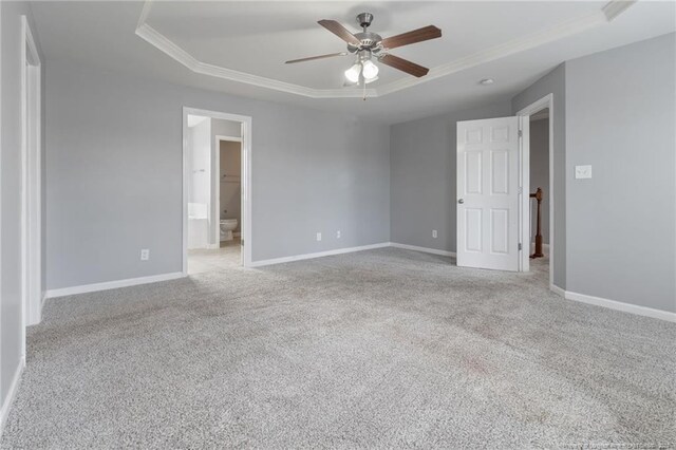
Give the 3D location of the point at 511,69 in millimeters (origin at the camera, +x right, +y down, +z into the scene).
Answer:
(1830, -1641, 3609)

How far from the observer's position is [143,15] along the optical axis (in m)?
2.59

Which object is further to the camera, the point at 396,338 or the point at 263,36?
the point at 263,36

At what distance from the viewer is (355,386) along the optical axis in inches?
68.7

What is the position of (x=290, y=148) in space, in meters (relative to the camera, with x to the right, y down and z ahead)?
(-0.71, -1.16, 5.20)

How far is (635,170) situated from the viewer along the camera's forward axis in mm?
2902

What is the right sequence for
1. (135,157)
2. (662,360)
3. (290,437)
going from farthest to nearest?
(135,157), (662,360), (290,437)

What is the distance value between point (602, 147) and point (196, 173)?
6612mm

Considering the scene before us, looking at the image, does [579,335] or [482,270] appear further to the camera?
[482,270]

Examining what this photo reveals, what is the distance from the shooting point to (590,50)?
3.06 m

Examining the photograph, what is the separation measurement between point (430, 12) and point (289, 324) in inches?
105

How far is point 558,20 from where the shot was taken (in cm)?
277

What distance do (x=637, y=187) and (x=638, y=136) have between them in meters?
0.42

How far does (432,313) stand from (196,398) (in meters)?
1.91

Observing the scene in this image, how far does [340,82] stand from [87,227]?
3321 millimetres

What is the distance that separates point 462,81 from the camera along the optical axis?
405 centimetres

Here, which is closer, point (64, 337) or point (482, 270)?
point (64, 337)

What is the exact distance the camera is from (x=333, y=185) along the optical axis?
5777 mm

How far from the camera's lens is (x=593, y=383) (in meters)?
1.76

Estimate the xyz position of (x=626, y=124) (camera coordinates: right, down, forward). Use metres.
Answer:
(2.47, -0.86, 2.94)

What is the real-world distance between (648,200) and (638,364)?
158cm

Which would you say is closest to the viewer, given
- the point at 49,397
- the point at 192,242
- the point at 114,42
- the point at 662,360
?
the point at 49,397

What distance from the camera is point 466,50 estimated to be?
3.36 metres
